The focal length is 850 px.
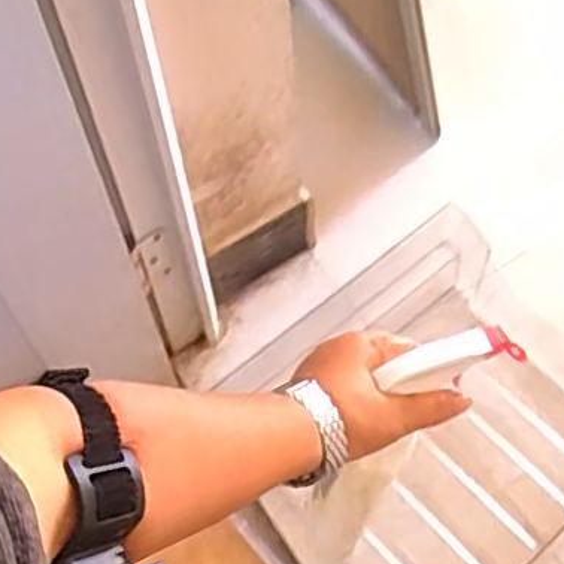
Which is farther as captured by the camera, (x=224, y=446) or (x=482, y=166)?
(x=482, y=166)

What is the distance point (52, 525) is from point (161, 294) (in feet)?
1.90

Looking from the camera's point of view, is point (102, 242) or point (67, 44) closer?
point (67, 44)

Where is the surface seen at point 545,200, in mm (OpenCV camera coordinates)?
(332, -103, 1064)

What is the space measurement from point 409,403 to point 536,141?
661 mm

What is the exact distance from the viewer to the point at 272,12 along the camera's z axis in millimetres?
744

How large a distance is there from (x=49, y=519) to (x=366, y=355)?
258 mm

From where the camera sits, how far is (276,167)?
91.4cm

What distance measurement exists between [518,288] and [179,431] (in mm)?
703

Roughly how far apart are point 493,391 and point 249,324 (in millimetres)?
296

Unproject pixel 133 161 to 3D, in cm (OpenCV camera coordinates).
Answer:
(-12.3, -10.0, 70.9)

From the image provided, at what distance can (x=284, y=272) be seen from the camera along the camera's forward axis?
3.407 feet

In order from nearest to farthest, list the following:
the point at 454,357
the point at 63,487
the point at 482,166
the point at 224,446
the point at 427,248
the point at 63,487 → the point at 224,446 → the point at 454,357 → the point at 427,248 → the point at 482,166

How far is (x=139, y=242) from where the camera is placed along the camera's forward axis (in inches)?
31.42

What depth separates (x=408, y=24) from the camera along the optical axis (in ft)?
3.12

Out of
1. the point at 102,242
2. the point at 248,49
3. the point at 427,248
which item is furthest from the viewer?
the point at 427,248

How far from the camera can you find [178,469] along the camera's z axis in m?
0.39

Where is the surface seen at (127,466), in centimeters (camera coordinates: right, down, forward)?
(-6.5, 7.8, 36.0)

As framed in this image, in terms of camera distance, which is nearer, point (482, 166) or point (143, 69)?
point (143, 69)

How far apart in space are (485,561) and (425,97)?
1.855ft

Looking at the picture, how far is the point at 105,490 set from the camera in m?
0.35

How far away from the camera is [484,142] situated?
1099mm

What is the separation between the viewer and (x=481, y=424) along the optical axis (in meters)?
0.90
